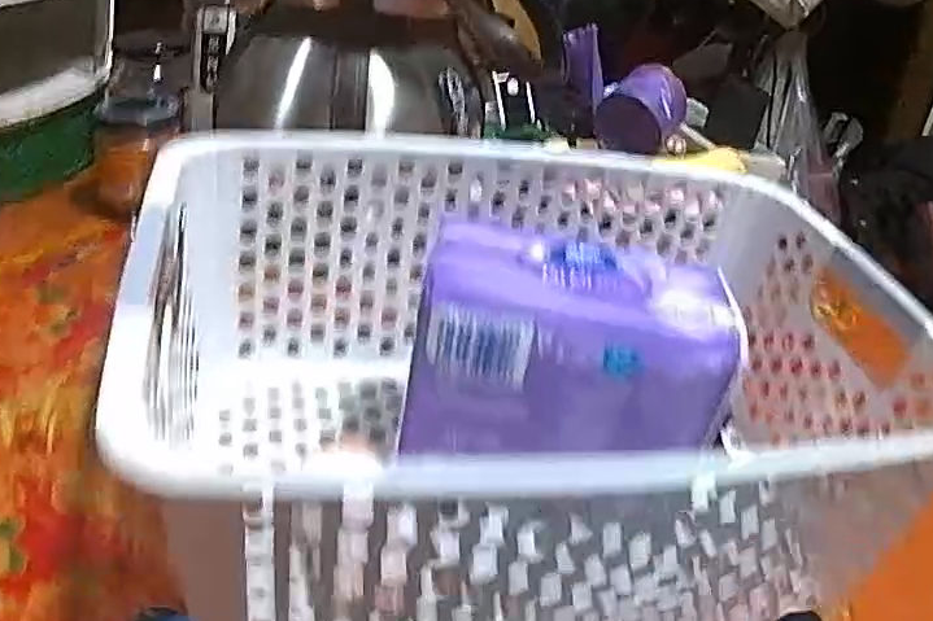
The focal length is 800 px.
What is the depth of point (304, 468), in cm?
17.0
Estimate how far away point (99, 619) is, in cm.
26.2
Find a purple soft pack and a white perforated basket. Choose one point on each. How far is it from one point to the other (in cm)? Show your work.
Purple soft pack: pixel (566, 345), depth ≈ 27.8 cm
White perforated basket: pixel (527, 539), depth ≈ 20.0 cm
Difference in the image plane ≈ 5.7 cm
Depth difference = 27.8 - 20.0 = 7.8 cm
Distance = √(difference in the image plane² + depth difference²) = √(5.7² + 7.8²) = 9.7 cm
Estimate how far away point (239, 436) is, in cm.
33.7
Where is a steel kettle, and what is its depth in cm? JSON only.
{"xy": [371, 8], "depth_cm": 38.5}
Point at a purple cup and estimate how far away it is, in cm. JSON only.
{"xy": [644, 105], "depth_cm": 62.2}
